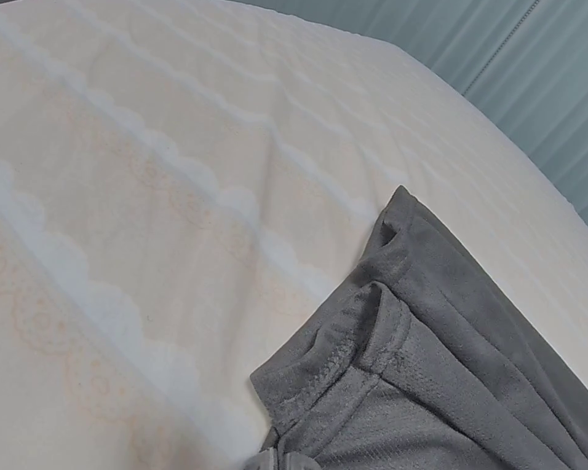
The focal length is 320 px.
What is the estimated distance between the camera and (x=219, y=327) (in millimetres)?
110

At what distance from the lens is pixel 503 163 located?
1.939ft

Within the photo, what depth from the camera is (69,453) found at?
0.204 ft

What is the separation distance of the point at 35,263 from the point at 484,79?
5.510 feet

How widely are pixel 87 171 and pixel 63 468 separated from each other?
120 mm

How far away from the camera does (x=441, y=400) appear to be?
0.405 feet

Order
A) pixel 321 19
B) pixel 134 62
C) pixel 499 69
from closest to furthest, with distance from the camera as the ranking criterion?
pixel 134 62 → pixel 499 69 → pixel 321 19

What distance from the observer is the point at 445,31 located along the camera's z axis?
4.253 feet

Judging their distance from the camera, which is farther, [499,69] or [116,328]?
[499,69]

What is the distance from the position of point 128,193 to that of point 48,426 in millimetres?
98

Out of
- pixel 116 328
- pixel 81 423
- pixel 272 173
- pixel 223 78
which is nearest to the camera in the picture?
pixel 81 423

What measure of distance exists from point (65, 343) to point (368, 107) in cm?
36.8

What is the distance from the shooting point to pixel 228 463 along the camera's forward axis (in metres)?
0.079

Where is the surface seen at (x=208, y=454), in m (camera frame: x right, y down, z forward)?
(-0.026, 0.065, 0.079)

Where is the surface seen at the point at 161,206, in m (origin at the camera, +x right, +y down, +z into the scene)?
(-0.057, -0.014, 0.134)

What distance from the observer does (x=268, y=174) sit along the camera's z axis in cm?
18.4

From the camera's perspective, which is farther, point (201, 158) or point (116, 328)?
point (201, 158)

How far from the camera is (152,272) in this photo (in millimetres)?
112

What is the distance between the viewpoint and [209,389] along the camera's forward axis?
0.093 meters

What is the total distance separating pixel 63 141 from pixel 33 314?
0.094m

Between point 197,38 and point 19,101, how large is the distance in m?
0.212

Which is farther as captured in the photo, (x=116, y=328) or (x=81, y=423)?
(x=116, y=328)

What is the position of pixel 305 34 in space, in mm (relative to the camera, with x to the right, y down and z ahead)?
(21, -354, 527)
